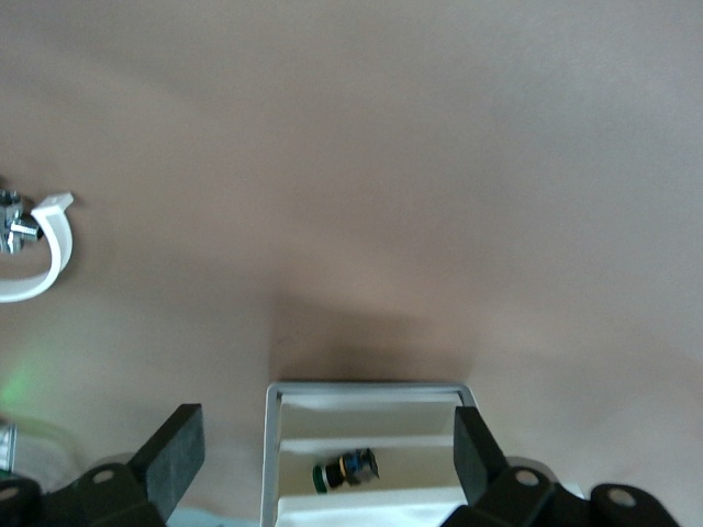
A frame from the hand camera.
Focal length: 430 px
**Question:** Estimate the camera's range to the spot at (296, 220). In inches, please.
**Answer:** 16.5 inches

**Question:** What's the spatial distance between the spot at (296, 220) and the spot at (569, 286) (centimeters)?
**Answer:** 33.7 centimeters

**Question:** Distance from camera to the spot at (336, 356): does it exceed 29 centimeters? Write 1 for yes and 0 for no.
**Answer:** 1

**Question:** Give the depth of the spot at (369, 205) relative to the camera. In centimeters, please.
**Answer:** 41.8 centimeters

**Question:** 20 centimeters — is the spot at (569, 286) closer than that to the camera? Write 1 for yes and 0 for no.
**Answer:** 0

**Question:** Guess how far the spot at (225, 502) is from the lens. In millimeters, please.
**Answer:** 778 millimeters

